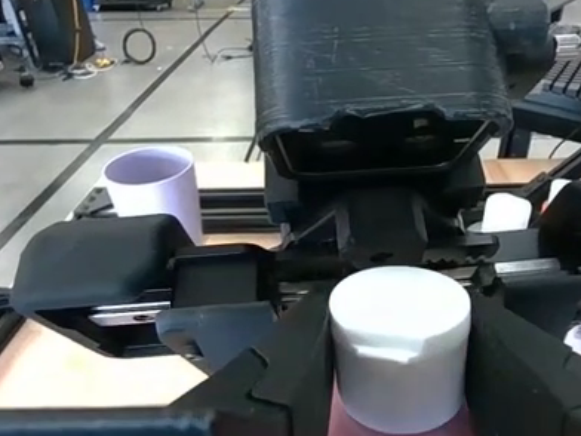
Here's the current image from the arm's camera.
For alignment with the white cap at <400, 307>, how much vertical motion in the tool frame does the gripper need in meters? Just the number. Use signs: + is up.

0.010

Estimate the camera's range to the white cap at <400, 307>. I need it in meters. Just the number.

0.090

